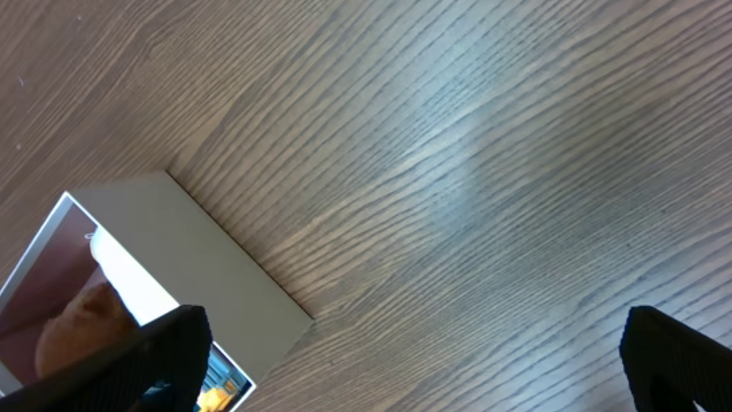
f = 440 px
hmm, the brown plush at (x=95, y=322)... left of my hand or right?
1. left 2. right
1. left
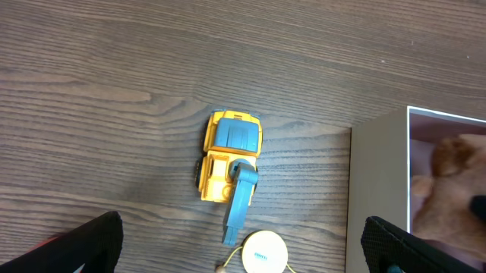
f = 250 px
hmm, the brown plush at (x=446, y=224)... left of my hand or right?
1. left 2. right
2. right
